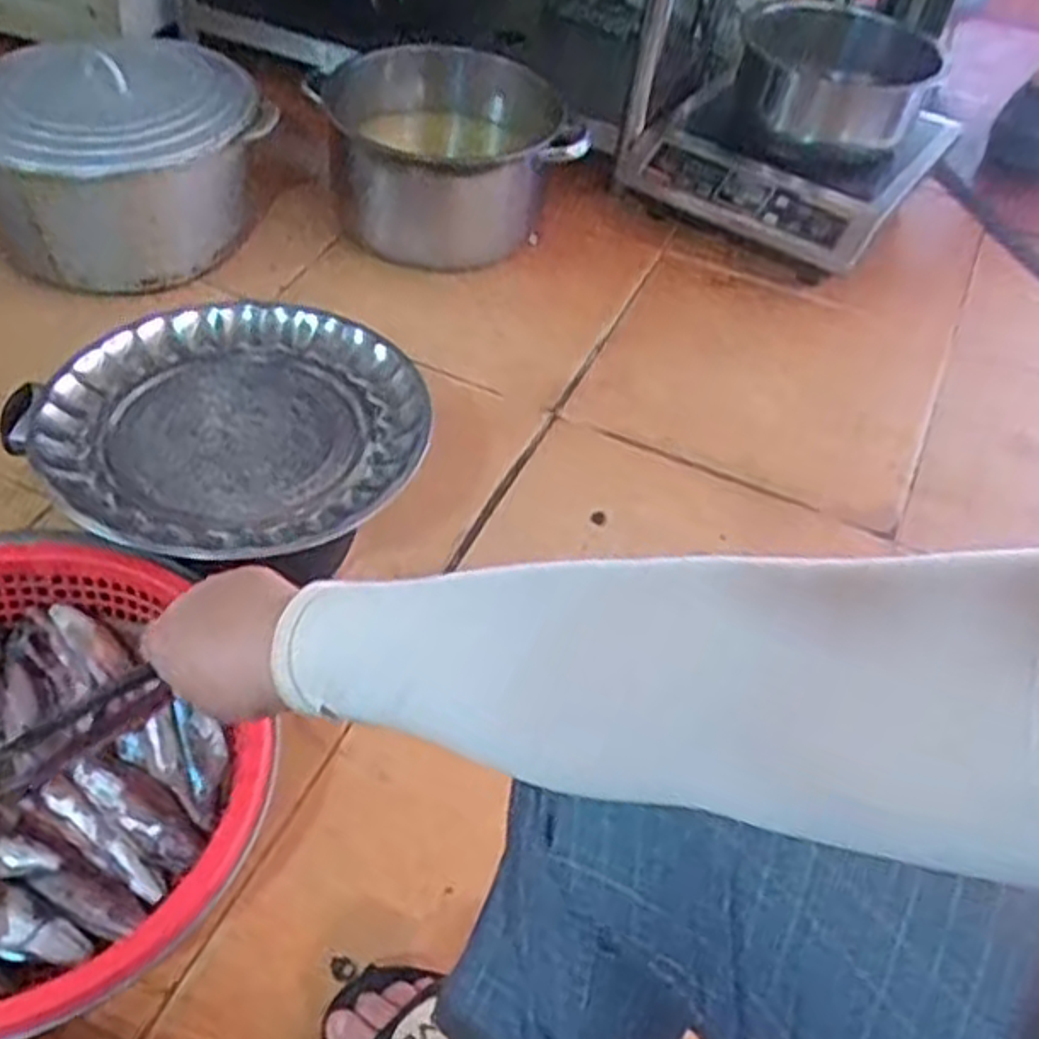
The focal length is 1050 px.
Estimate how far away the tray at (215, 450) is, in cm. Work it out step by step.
Opposite edges: (0, 424), (432, 437)
Physical size ≈ 37.6 cm
Size in the image = √((432 - 0)² + (437 - 424)²) = 432 px
Distance = focal length · physical size / size in the image = 1050 · 37.6 / 432 = 91.4 cm
